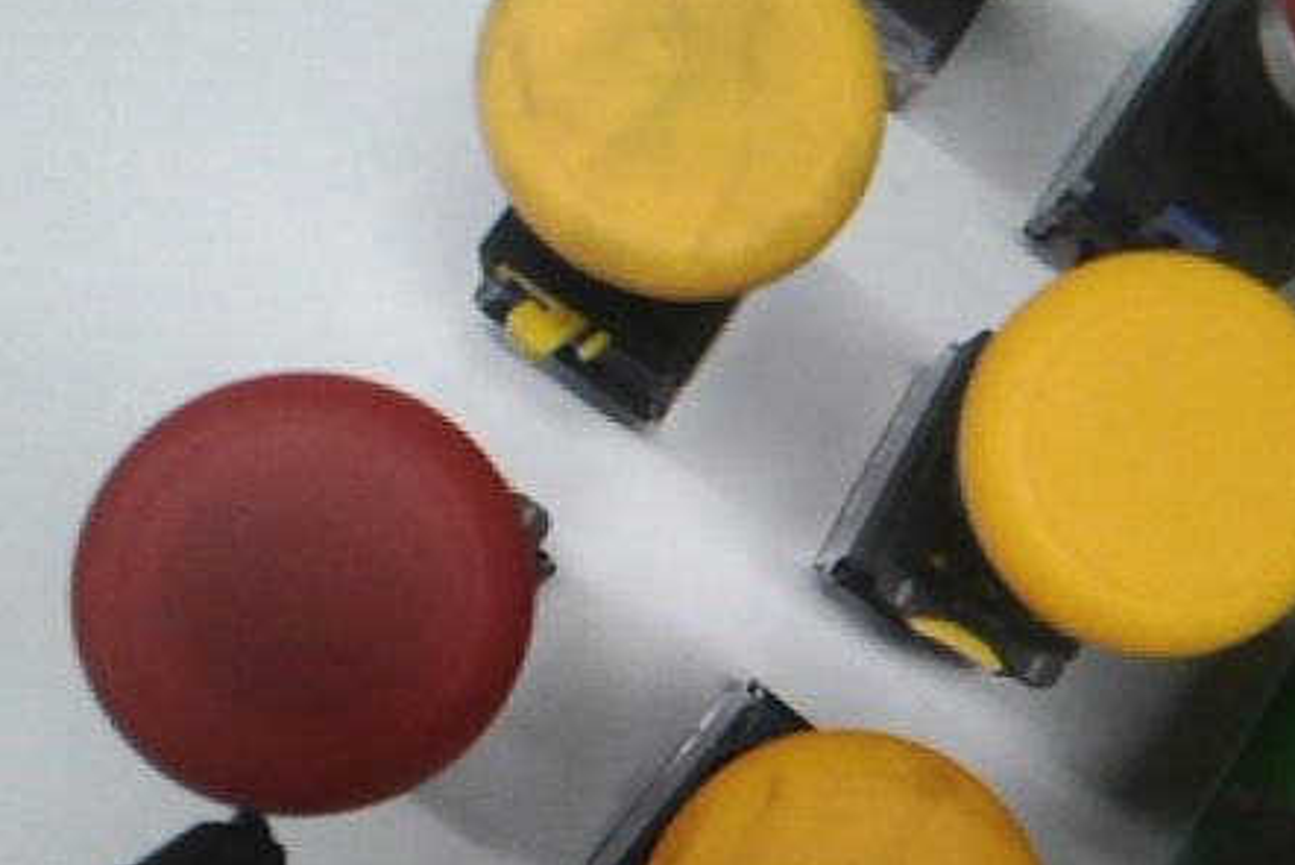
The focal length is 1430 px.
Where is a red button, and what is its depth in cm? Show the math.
Position in the image: (300, 596)
Opposite edges: (74, 593), (531, 593)
Span in pixels = 531 − 74 = 457 px
True span ≈ 3.8 cm
Distance = focal length × true span / span in pixels = 1430 × 3.8 / 457 = 11.9 cm
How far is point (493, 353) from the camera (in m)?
0.201
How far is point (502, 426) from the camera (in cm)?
20.1
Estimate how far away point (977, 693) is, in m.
0.208
